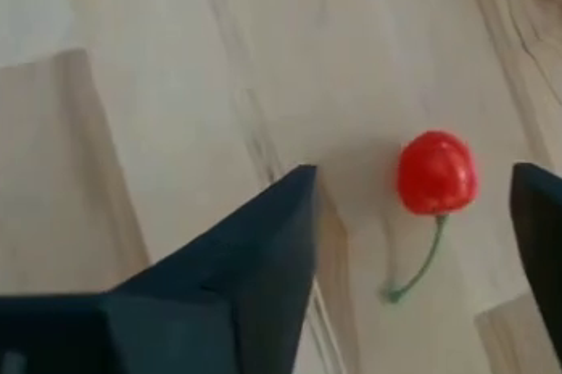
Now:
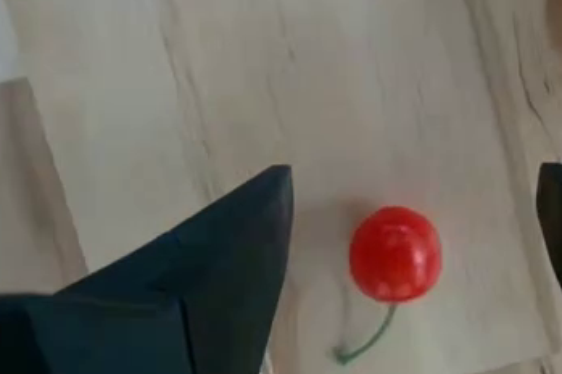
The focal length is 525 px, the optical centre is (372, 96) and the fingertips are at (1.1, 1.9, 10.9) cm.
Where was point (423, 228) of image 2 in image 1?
[460, 145]
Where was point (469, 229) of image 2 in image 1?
[490, 159]
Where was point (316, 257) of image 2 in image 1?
[360, 200]
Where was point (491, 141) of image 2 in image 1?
[498, 78]
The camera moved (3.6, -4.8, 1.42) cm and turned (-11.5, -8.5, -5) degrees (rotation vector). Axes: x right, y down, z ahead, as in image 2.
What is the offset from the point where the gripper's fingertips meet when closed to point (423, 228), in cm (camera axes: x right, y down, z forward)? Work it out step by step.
Same point in image 1: (460, 145)
Lens distortion: small
Corrected for the turn = (460, 145) rotated by (11.5, 8.5, 5) degrees = (543, 50)
Parallax in y = 50 - 228 = -178 px
Pixels from centre = 50 - 96 = -46 px
Depth = (focal length · move down - pixels from centre · move ahead) / parallax = (525 · (-4.8) - (-46) · 1.42) / (-178) = (-2520 - (-65.32)) / (-178) = -2454.68 / (-178) = 13.8 cm
Right of the camera = (x - centre x) · depth / focal length = (423 - 372) · 13.8 / 525 = 1.3 cm
Down from the camera = (y - centre y) · depth / focal length = (228 - 96) · 13.8 / 525 = 3.5 cm
Offset = (right, down, depth) - fingertips = (1.3, 3.5, 13.8) - (1.1, 1.9, 10.9) = (0.2, 1.6, 2.9) cm
If I closed now, would that point be between the fingertips? no
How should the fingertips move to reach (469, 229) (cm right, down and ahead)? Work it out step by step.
Same point in image 1: (490, 159)
Lens distortion: small
Corrected for the turn = (490, 159) rotated by (11.5, 8.5, 5) degrees = (573, 68)
Parallax in y = 68 - 229 = -161 px
Pixels from centre = 68 - 96 = -28 px
Depth = (focal length · move down - pixels from centre · move ahead) / parallax = (525 · (-4.8) - (-28) · 1.42) / (-161) = (-2520 - (-39.76)) / (-161) = -2480.24 / (-161) = 15.4 cm
Right of the camera = (x - centre x) · depth / focal length = (469 - 372) · 15.4 / 525 = 2.8 cm
Down from the camera = (y - centre y) · depth / focal length = (229 - 96) · 15.4 / 525 = 3.9 cm
Offset = (right, down, depth) - fingertips = (2.8, 3.9, 15.4) - (1.1, 1.9, 10.9) = (1.7, 2.0, 4.5) cm
If I closed now, would that point be between the fingertips? no
